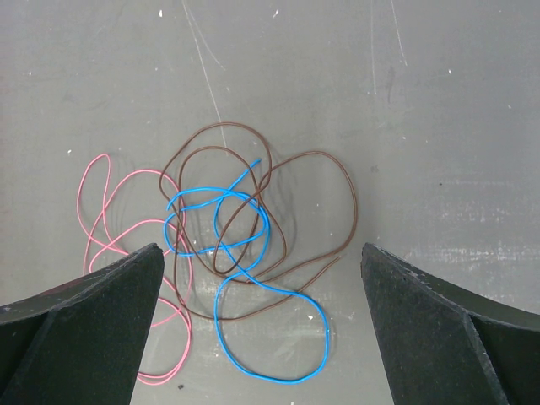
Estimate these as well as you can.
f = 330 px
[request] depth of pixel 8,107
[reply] Roughly 35.9 centimeters from the viewpoint.
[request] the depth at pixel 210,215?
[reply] Depth: 27.4 centimeters.
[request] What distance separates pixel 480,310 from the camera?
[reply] Pixel 480,310 sits about 7.6 centimeters away.
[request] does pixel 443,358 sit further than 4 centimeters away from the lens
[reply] yep
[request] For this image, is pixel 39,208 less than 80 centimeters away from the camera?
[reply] yep
